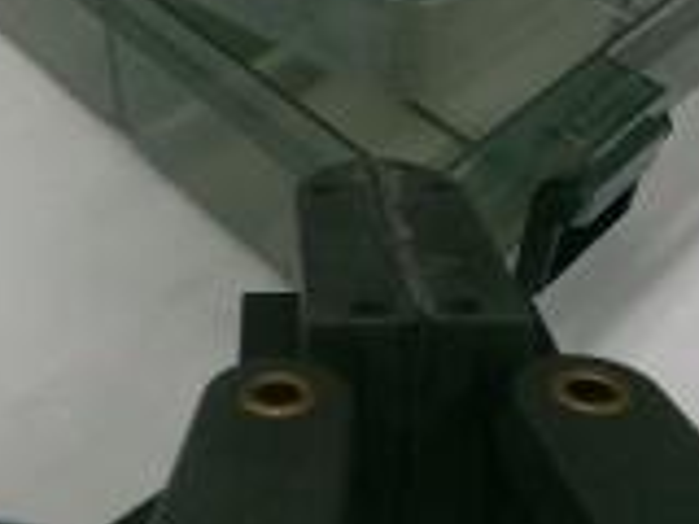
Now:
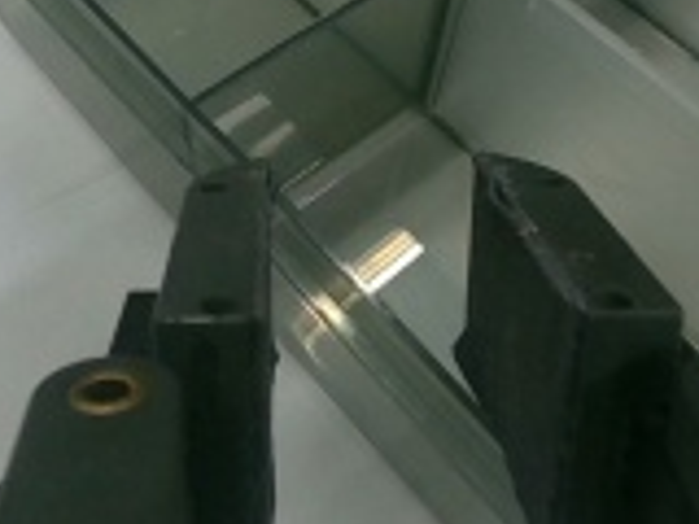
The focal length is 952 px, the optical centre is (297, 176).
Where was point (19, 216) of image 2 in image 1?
out of view
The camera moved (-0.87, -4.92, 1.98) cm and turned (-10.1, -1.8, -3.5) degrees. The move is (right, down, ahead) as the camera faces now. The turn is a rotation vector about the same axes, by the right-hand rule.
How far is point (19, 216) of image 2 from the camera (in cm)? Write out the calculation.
In image 1: out of view, so can't triangulate
Depth ~ 15.1 cm
